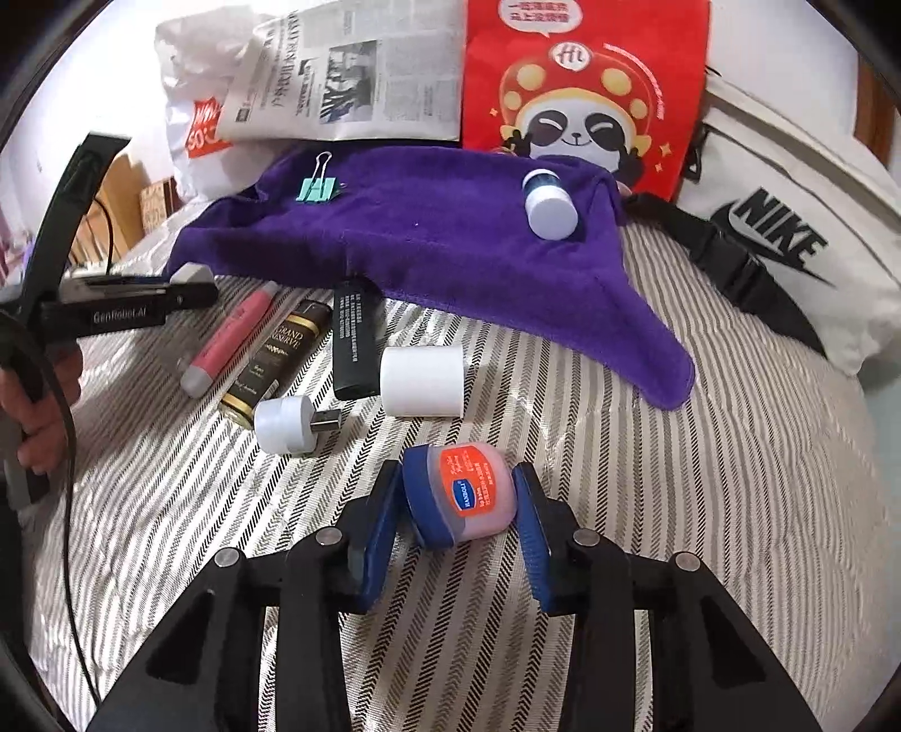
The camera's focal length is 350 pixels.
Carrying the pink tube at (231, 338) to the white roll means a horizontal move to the right in the frame.
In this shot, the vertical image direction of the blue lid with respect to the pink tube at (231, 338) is down.
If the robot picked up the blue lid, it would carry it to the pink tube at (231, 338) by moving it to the left in the frame.
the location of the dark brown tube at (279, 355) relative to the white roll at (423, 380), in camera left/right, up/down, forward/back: 7.4 centimeters to the left, 1.2 centimeters up and 2.7 centimeters forward
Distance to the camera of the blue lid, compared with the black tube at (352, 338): closer.
